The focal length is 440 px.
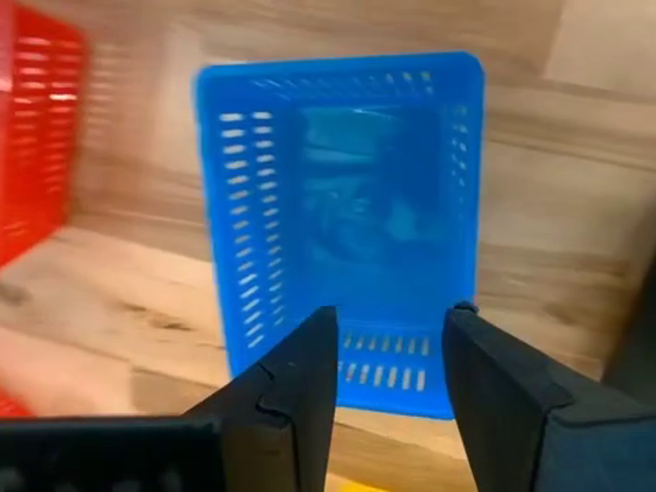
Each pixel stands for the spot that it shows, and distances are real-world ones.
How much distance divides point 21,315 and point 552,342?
0.36 m

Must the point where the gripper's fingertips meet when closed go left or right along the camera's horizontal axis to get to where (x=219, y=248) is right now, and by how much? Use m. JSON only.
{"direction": "left", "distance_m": 0.064}

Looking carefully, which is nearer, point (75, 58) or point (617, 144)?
point (617, 144)

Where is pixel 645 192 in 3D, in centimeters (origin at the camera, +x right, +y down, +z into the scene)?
(15.1, -2.6, 20.1)

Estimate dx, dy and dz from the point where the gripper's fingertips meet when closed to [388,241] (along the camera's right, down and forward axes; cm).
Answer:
(1.7, -2.2, 13.2)

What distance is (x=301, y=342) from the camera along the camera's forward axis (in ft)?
0.27

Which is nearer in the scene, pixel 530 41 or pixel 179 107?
pixel 530 41

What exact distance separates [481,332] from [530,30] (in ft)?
0.56

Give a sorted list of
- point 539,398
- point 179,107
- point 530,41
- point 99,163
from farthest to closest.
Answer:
point 99,163 → point 179,107 → point 530,41 → point 539,398

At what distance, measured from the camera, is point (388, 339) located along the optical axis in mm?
254

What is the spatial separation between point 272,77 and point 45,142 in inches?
6.05

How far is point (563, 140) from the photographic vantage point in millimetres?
205

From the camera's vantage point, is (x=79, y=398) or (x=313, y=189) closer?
(x=313, y=189)

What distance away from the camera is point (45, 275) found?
315 millimetres

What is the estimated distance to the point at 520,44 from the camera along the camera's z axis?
0.20 metres

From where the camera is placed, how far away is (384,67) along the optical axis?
0.536ft

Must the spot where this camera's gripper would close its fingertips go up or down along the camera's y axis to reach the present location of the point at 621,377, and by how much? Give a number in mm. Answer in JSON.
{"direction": "down", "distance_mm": 45}

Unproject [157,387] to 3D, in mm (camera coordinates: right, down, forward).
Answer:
(-120, 100, 319)

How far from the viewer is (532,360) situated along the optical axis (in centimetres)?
7.4

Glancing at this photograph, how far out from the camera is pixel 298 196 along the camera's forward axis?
245mm

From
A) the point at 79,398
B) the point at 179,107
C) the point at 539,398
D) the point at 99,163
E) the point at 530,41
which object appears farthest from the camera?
the point at 79,398

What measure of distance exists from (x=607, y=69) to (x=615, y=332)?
0.433ft

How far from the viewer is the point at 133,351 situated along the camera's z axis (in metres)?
0.32

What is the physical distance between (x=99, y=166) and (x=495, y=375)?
27.3 cm

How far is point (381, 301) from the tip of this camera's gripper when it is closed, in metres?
0.14

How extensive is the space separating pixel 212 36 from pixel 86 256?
166mm

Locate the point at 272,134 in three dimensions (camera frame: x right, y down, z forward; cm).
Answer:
(-2.8, -5.7, 23.0)
